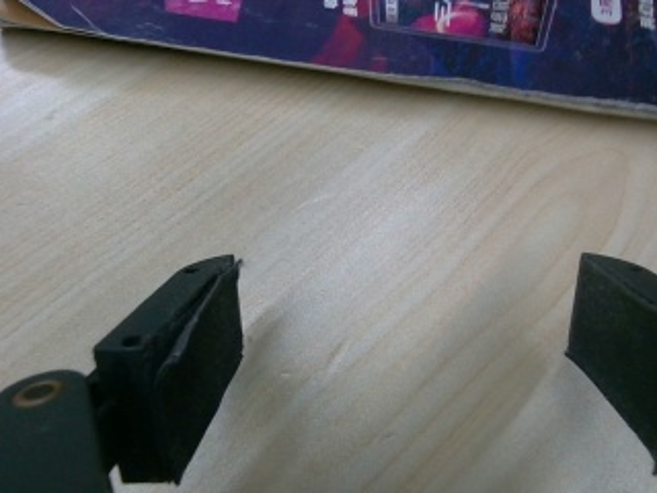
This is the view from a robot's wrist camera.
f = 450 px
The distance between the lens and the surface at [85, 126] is 14 cm.
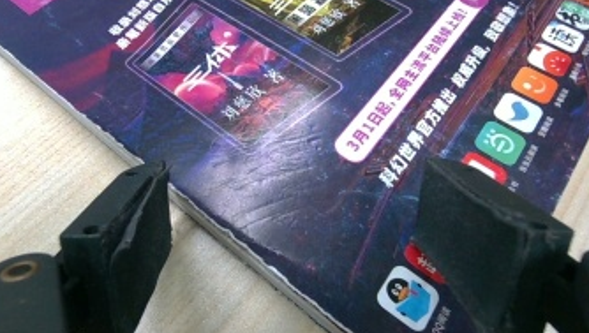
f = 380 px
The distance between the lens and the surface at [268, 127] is 12 cm.
